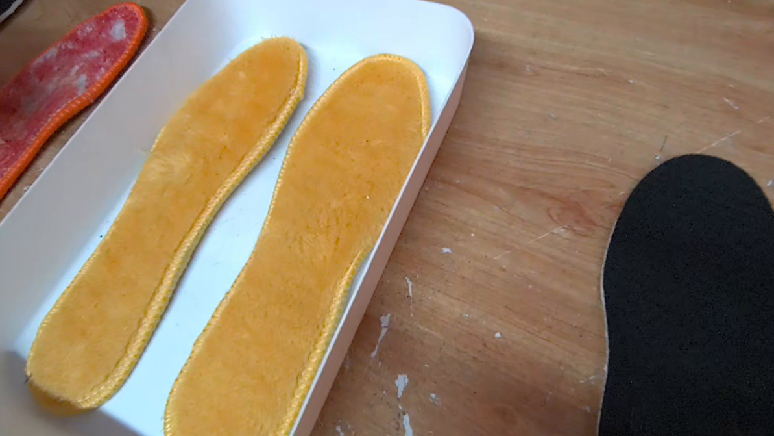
If depth keying removed only the more distant of the yellow insole seen at (226, 125) and the black insole seen at (706, 407), would the black insole seen at (706, 407) stay in the picture?
[a] no [b] yes

b

Turn this picture upside down. Is the black insole seen at (706, 407) then on the right or left of the yellow insole seen at (226, 125)?
[a] right [b] left

b

To get the black insole seen at (706, 407) sharp after focusing on the yellow insole seen at (226, 125), would the focus have to move farther out?
[a] no [b] yes

a

Seen from in front of a backlit sign showing this photo, does the red-and-white mottled insole seen at (61, 82) appear to the left or right of the yellow insole seen at (226, 125)?
[a] right [b] left

b

Reading the image from its right edge, does the red-and-white mottled insole seen at (61, 82) come later than the black insole seen at (706, 407)?
[a] no [b] yes

b

